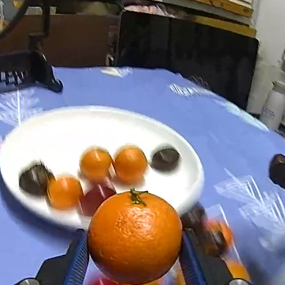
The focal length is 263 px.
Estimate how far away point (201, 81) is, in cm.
151.1
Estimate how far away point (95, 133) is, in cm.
41.2
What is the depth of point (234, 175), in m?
0.394
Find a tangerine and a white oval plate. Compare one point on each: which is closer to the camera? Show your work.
Tangerine: pixel (134, 236), depth ≈ 10.4 cm
White oval plate: pixel (180, 147), depth ≈ 38.2 cm
Comparison: 10.4 < 38.2
Closer to the camera: tangerine
